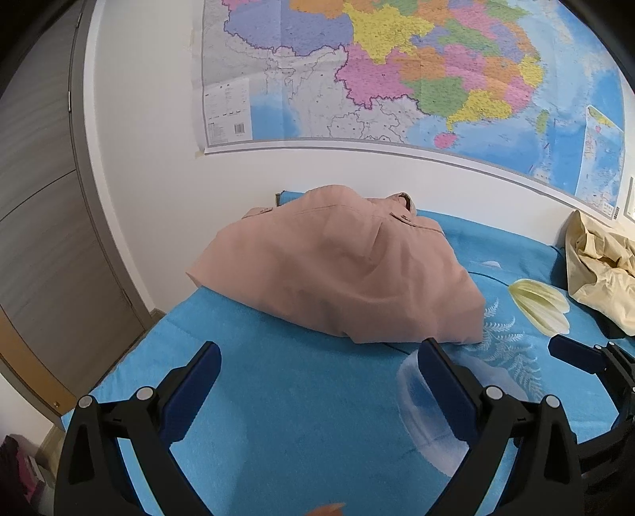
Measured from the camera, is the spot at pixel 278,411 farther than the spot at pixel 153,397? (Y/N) Y
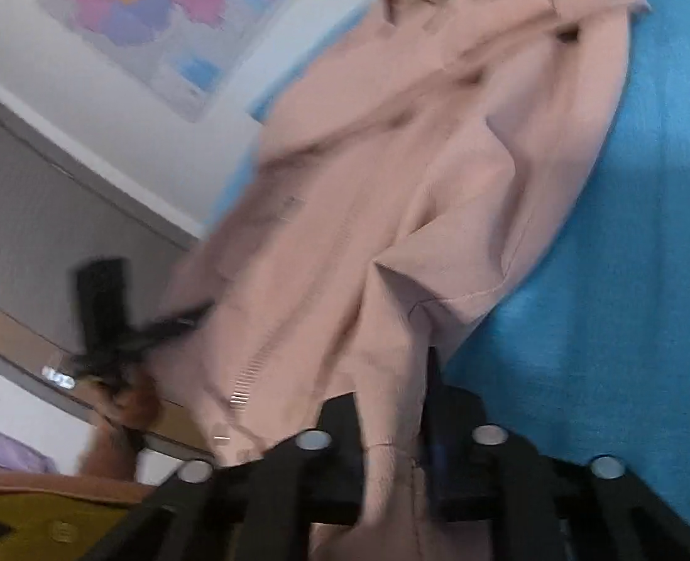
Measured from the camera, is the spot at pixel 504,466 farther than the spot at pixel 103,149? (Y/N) N
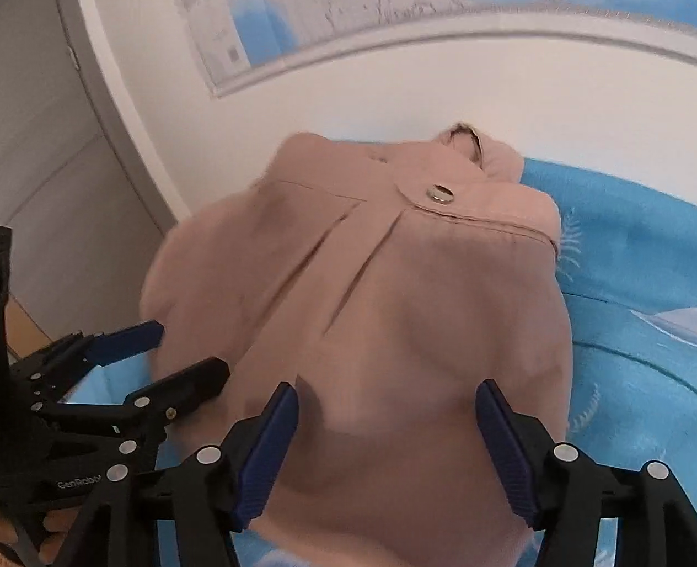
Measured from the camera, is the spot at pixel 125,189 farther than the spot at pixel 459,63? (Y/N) Y
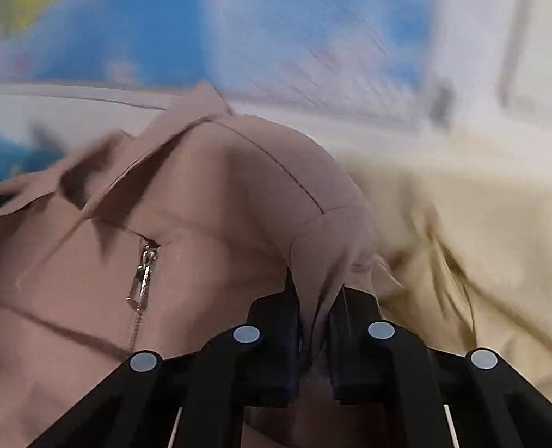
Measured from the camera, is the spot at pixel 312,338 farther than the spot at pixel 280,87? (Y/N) N
